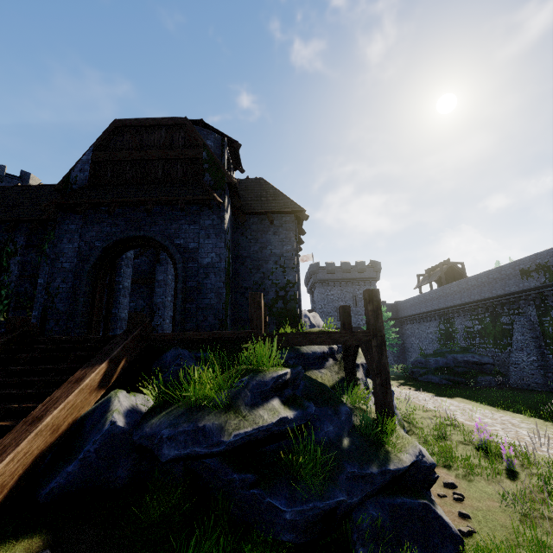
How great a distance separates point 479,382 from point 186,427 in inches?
1071

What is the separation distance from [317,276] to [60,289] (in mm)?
38661

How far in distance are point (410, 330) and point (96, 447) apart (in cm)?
4625

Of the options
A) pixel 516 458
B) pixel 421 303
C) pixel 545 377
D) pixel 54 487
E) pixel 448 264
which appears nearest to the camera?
pixel 54 487

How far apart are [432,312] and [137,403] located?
3912 cm

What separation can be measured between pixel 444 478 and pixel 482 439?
323 centimetres

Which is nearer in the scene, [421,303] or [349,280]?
[421,303]

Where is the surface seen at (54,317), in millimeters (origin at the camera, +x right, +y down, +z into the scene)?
(-7684, 1423, 9586)

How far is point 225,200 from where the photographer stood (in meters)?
10.6

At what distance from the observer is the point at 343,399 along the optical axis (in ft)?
23.6

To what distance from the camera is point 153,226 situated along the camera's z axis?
1041cm

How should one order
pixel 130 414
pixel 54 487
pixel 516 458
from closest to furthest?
pixel 54 487 → pixel 130 414 → pixel 516 458

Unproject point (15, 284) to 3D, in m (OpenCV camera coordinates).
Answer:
(-12.16, 0.38, 12.86)

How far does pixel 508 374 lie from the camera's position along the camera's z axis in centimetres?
2503

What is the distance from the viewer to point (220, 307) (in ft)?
31.6

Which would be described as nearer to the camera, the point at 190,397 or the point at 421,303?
the point at 190,397

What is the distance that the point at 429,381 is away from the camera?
26.1 m

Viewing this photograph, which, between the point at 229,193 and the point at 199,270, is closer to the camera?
the point at 199,270

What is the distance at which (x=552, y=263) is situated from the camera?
2020cm

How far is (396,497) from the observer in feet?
16.4

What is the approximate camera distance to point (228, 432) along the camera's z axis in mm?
4148

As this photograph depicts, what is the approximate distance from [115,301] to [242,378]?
1032cm

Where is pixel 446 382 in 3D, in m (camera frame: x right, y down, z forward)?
(15.09, 9.41, 24.58)
